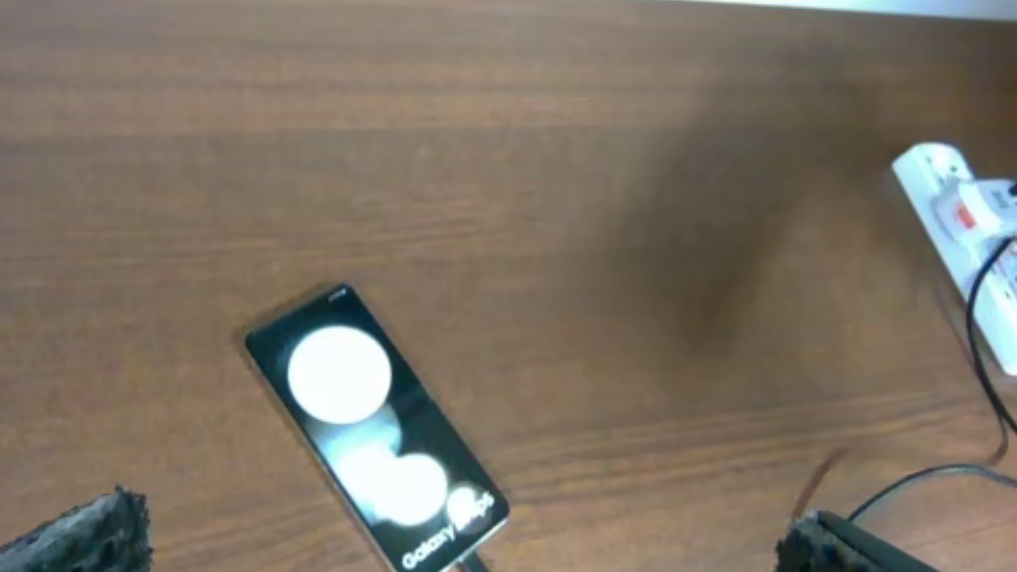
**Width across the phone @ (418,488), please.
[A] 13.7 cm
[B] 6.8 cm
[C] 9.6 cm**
[B] 6.8 cm

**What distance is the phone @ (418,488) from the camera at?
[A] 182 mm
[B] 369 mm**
[B] 369 mm

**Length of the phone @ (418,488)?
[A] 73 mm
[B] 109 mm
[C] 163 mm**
[C] 163 mm

